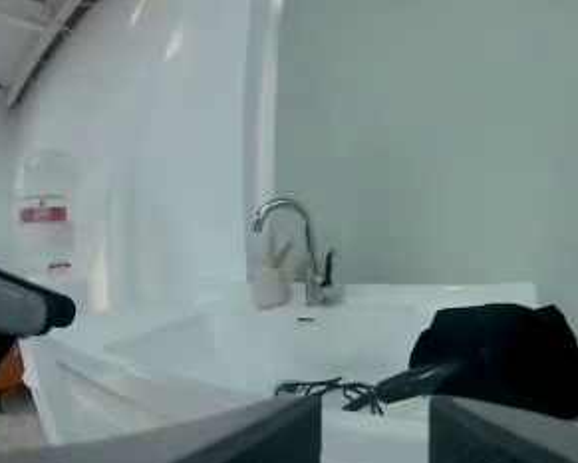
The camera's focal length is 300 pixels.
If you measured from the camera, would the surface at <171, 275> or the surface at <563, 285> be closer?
The surface at <563, 285>.
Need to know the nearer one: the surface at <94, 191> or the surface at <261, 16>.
The surface at <261, 16>.
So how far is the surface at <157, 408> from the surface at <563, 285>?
88.4 centimeters.
